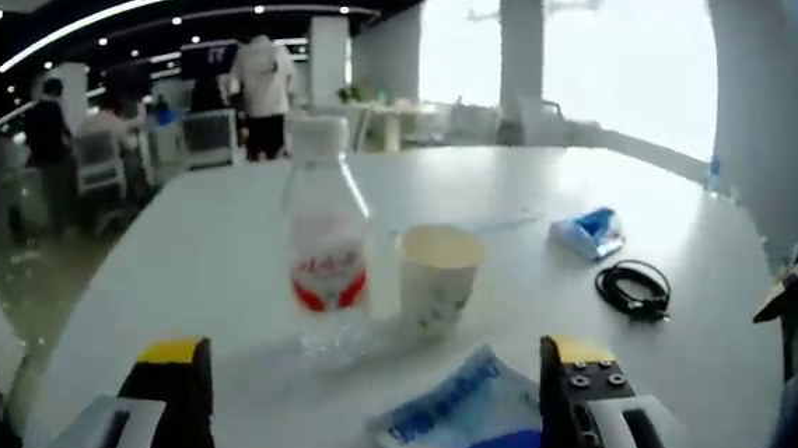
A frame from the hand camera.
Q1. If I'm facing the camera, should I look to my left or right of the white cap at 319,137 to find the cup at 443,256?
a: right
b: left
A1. b

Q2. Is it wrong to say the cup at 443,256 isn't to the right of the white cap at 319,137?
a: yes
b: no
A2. a

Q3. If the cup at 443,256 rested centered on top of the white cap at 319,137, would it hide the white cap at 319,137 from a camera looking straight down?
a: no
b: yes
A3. b

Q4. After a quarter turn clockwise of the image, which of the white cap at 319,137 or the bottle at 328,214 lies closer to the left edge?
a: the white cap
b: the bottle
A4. b

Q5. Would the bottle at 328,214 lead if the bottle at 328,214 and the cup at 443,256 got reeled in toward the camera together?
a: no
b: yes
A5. b

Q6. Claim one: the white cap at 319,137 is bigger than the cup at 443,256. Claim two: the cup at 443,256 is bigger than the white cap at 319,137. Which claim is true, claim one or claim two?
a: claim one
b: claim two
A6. b

